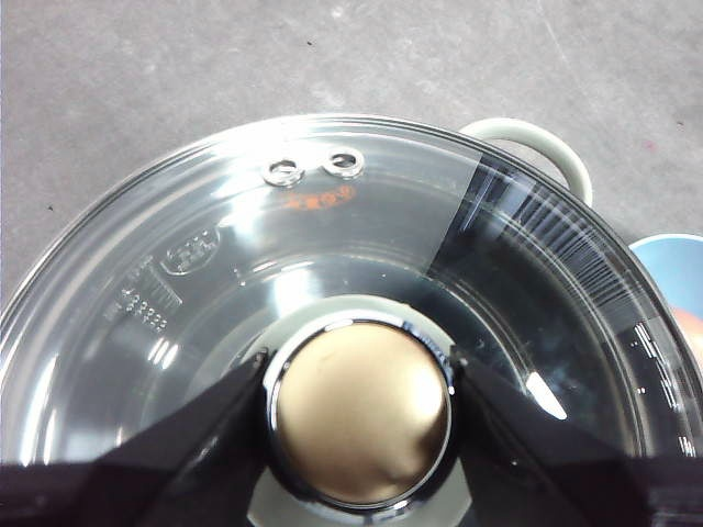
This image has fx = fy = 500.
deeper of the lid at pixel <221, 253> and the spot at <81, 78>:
The spot at <81, 78>.
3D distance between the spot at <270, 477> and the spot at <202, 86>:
34 centimetres.
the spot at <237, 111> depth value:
37 centimetres.
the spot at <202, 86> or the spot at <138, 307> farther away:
The spot at <202, 86>.
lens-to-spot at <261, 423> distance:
11 centimetres.
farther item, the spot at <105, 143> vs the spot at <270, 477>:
The spot at <105, 143>.
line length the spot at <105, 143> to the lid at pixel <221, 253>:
21 centimetres.
